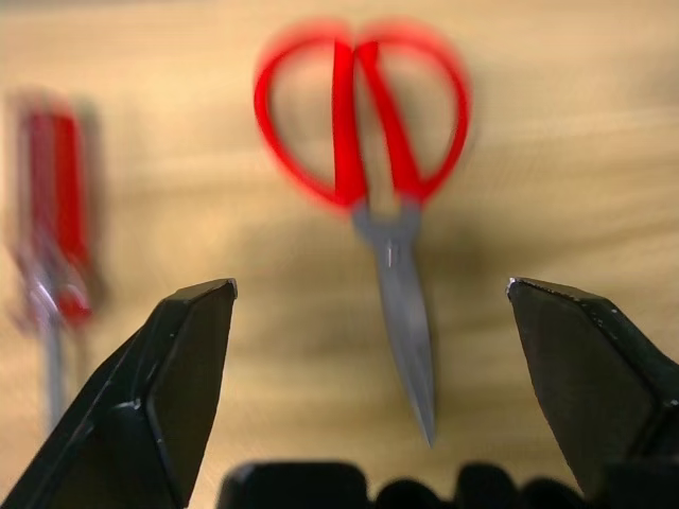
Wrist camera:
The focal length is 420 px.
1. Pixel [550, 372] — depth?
From the viewpoint of this photo, pixel [550, 372] is 86 mm away.
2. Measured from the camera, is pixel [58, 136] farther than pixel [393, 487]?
yes
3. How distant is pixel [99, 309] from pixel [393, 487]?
Measured in 3D, the distance from pixel [393, 487] to pixel [99, 309] is 132 mm.
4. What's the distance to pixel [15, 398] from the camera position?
The range from the camera to pixel [15, 398] is 138 mm.
